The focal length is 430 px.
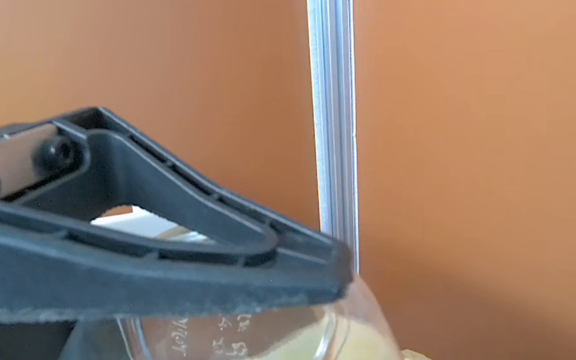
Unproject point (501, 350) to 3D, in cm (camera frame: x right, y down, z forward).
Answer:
(24.4, 18.8, 52.1)

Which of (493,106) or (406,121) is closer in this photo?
(493,106)

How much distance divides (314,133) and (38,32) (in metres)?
0.384

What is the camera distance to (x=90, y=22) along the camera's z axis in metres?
0.478

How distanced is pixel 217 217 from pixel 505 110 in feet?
1.427

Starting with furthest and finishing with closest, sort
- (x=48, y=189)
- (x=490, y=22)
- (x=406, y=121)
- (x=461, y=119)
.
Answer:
1. (x=406, y=121)
2. (x=461, y=119)
3. (x=490, y=22)
4. (x=48, y=189)

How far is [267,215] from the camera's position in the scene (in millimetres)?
102

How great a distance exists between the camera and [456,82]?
1.665ft

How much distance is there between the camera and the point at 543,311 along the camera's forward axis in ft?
1.546

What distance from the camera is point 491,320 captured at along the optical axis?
52.7 cm

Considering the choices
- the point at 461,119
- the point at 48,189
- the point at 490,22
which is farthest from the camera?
the point at 461,119

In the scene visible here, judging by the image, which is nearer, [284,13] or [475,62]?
[475,62]

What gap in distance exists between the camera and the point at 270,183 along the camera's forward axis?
2.126 ft

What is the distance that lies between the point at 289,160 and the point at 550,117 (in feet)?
1.060

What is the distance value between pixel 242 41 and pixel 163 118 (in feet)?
0.458

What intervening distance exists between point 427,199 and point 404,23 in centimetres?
19.6

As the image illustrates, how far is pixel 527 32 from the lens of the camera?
437 mm

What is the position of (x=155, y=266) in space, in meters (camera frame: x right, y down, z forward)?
(-0.024, 0.015, 0.074)

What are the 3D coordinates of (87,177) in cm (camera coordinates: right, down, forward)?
(-5.2, -0.1, 10.5)

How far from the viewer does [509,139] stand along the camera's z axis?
47.0 centimetres

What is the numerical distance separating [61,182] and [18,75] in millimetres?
434

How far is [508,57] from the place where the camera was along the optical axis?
1.493 ft

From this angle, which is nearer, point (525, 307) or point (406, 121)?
point (525, 307)
